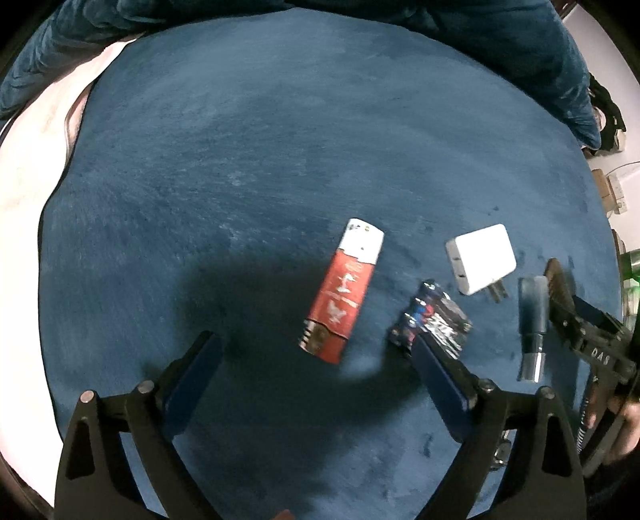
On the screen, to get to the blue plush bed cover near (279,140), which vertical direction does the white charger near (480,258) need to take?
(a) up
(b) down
a
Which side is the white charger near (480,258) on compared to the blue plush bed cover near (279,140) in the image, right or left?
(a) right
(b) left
a
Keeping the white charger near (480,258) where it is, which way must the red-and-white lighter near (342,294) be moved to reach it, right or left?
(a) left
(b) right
b
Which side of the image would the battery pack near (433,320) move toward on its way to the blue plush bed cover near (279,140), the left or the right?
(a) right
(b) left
b
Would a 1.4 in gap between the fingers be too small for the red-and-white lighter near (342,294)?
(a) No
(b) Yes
a
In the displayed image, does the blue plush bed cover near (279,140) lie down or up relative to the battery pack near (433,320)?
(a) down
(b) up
b
